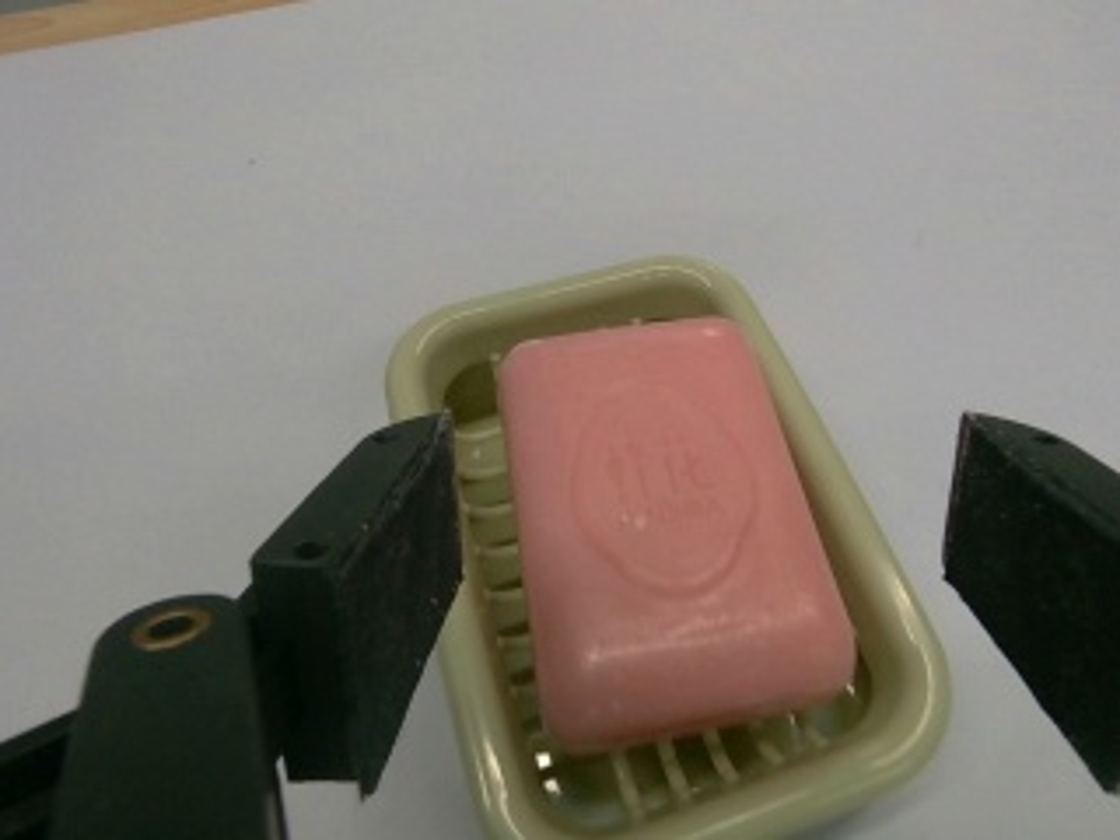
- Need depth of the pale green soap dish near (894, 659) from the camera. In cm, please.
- 13.6cm
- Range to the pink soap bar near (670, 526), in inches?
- 5.2in
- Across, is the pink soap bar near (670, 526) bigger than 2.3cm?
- Yes
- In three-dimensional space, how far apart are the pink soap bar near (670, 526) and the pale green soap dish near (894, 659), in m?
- 0.048m
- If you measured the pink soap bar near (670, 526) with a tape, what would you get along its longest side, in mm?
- 74mm
